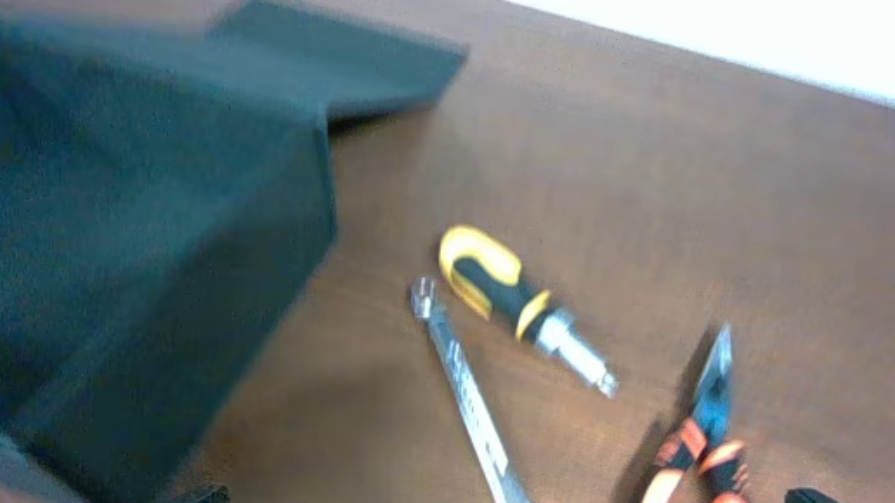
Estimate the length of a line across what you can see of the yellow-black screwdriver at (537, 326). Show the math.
Actual size ≈ 12.1 cm
Opposite edges: (445, 234), (607, 396)
Apparent size = √((607 − 445)² + (396 − 234)²) = 229 px
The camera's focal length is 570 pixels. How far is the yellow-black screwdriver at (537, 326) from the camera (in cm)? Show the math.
Distance = focal length × actual size / apparent size = 570 × 12.1 / 229 = 30.1 cm
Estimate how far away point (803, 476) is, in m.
0.276
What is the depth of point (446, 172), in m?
0.380
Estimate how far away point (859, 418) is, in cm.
30.1
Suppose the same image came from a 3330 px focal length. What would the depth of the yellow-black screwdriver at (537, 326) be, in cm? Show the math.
Distance = focal length × actual size / apparent size = 3330 × 12.1 / 229 = 176.0 cm
